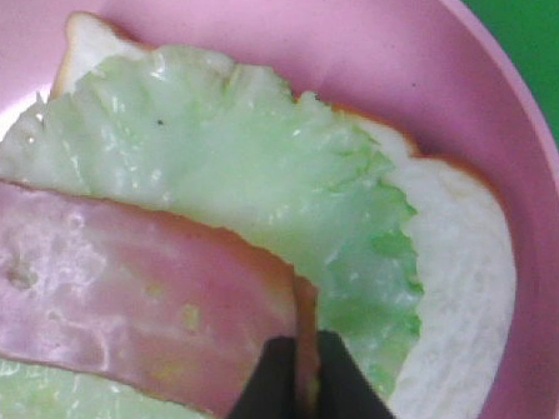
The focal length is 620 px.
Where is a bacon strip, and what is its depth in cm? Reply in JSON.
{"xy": [105, 293], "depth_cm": 13.8}
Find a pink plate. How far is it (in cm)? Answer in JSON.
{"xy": [542, 255], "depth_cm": 17.0}
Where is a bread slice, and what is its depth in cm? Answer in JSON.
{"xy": [454, 267], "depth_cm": 16.5}
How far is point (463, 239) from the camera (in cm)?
16.5
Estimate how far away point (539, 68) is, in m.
0.190
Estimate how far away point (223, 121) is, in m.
0.156
